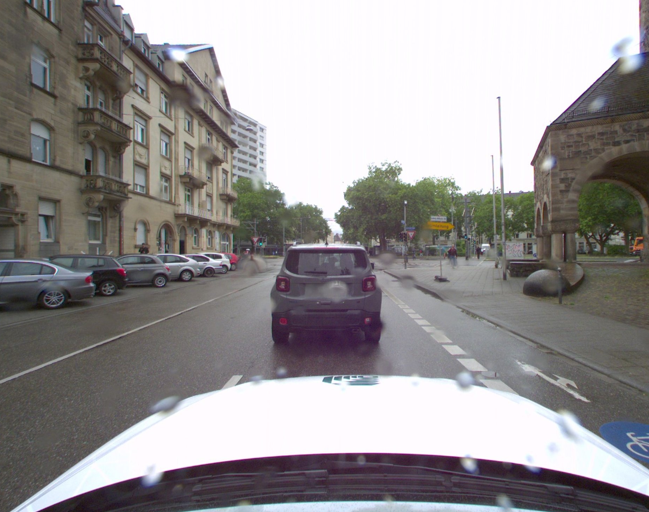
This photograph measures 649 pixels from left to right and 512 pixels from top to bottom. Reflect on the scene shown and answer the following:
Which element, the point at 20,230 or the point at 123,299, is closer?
the point at 123,299

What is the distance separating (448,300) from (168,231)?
26319mm

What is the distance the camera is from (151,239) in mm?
26631

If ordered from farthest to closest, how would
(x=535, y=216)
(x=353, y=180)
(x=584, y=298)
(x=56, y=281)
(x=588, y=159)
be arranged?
(x=353, y=180) > (x=535, y=216) > (x=588, y=159) > (x=56, y=281) > (x=584, y=298)

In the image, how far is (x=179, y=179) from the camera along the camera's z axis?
31223 millimetres

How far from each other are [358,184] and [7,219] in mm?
64685

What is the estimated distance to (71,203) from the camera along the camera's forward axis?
746 inches

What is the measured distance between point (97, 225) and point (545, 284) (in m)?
23.7

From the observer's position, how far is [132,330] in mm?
7244

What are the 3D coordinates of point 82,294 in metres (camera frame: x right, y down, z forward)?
(-7.21, 1.12, 10.73)

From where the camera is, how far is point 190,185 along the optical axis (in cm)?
3350

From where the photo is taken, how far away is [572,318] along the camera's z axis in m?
6.88

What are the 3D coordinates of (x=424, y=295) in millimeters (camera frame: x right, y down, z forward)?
(3455, 1324, 11518)

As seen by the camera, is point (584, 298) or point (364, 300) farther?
point (584, 298)

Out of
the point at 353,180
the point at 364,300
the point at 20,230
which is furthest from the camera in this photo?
the point at 353,180

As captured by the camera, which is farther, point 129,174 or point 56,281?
point 129,174

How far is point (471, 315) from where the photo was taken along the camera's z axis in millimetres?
7990

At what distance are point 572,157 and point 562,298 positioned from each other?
851 cm

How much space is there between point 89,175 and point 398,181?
64202mm

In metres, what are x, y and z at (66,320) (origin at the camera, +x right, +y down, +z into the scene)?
(-6.24, 1.53, 8.76)

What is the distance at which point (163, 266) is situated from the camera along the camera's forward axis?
16.4m

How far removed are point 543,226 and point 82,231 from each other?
2509cm

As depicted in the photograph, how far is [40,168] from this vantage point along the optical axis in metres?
17.1
